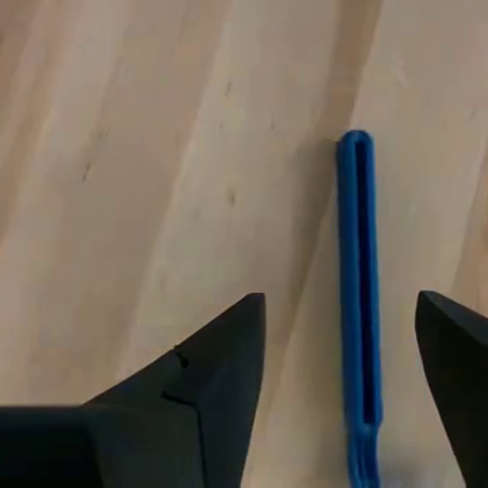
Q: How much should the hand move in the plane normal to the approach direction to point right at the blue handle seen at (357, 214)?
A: Right: 0.002 metres, up: 0.024 metres
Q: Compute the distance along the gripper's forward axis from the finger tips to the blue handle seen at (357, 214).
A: Around 0.009 metres
